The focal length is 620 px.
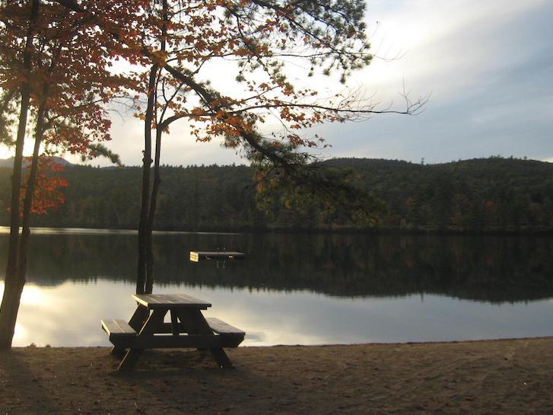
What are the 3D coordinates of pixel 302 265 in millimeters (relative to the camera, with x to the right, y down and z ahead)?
(1633, 3687, 40477)

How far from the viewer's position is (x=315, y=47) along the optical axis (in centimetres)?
963

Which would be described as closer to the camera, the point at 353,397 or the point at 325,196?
the point at 353,397

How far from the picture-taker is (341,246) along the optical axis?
60390mm

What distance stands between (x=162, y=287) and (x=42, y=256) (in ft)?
51.6

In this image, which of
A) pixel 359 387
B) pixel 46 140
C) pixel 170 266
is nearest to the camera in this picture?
pixel 359 387

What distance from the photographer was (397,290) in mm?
29763

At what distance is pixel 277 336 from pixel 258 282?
520 inches

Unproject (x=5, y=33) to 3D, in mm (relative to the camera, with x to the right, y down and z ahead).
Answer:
(-3421, -2200, 7611)

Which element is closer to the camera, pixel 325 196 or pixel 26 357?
pixel 26 357

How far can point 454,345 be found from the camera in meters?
8.80

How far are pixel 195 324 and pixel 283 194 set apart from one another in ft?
13.3

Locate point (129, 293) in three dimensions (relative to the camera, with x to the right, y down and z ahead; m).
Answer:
(-5.93, 3.46, 25.08)

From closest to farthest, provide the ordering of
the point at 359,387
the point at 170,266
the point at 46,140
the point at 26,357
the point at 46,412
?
the point at 46,412, the point at 359,387, the point at 26,357, the point at 46,140, the point at 170,266

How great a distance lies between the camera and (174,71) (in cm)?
925

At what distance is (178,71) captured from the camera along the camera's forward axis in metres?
9.33

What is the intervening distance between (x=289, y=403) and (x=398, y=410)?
2.84ft

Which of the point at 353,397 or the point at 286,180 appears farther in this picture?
the point at 286,180

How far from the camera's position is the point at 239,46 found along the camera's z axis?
30.5 feet

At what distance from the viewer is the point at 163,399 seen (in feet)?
17.0

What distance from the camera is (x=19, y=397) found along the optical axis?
5.11 meters

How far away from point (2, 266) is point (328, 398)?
103ft

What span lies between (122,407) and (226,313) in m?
16.6
